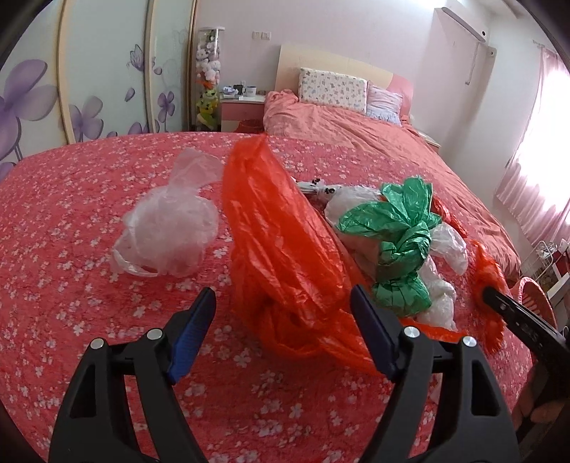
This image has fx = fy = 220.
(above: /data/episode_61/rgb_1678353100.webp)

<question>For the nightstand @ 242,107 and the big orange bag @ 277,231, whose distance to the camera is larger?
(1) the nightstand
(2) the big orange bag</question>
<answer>1</answer>
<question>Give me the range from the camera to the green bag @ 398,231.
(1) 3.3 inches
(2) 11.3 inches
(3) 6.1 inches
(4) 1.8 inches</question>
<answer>3</answer>
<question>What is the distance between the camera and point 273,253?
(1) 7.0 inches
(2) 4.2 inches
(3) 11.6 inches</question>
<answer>2</answer>
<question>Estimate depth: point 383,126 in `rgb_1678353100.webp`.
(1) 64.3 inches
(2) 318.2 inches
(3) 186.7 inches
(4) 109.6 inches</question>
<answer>1</answer>
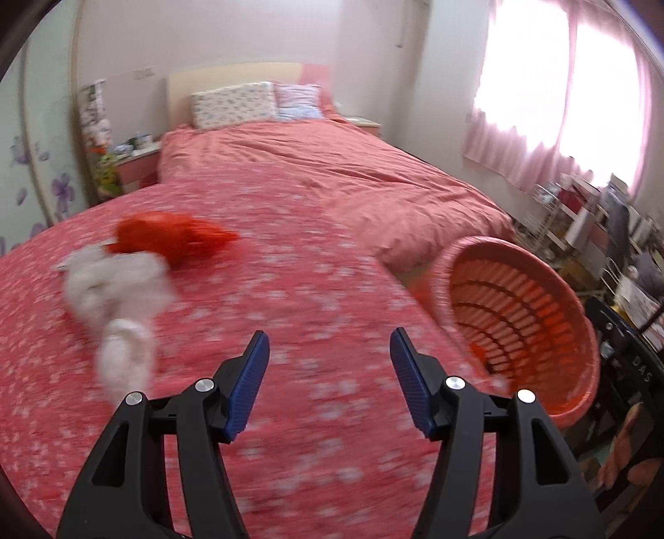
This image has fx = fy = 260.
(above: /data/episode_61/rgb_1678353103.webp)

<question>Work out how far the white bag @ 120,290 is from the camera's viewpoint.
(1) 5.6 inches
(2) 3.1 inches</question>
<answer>1</answer>
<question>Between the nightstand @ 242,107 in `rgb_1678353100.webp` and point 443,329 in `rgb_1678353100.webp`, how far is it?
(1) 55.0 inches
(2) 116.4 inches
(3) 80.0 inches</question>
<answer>3</answer>
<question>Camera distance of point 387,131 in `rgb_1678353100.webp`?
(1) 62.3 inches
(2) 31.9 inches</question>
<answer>1</answer>
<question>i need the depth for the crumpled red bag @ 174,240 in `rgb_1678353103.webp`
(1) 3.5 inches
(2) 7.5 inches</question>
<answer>2</answer>
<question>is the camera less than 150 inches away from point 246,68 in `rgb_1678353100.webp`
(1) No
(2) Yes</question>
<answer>2</answer>
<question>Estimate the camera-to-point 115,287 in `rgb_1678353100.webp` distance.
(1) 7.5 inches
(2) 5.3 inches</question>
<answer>2</answer>
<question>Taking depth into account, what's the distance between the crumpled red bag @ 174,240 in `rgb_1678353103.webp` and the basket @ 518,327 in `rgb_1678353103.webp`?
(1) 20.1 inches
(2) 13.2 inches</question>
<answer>1</answer>
